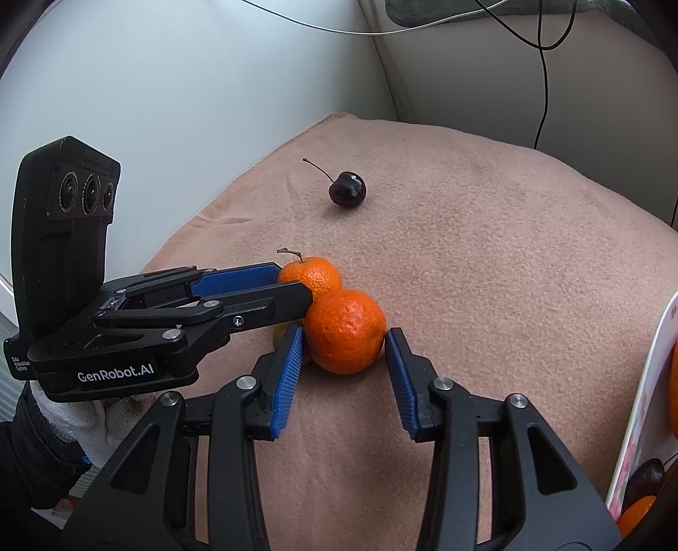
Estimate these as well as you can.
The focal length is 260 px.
how far away is the spot at pixel 546,221 from the camera in this shot
(A) 5.1 in (B) 2.4 in (C) 22.5 in (D) 10.7 in
A
how about the spot at pixel 307,388, is it farther than 3.9 in from the camera
(A) Yes (B) No
A
So how far away from us is the spot at pixel 427,54 in this picture?
(A) 36.8 in (B) 10.7 in (C) 5.8 in (D) 19.9 in
B
nearer the camera? the spot at pixel 539,309 or the spot at pixel 170,256
(A) the spot at pixel 539,309 (B) the spot at pixel 170,256
A
How much further from the lens than the spot at pixel 361,468 is the spot at pixel 345,67?
(A) 8.6 in (B) 18.2 in (C) 12.5 in
A
